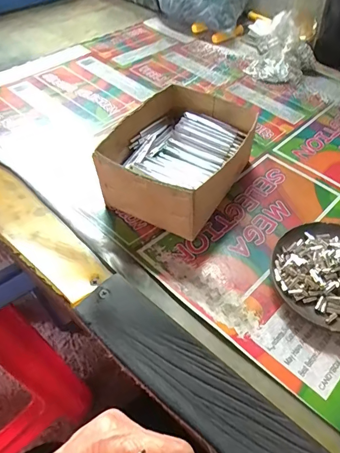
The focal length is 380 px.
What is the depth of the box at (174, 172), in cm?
40.8
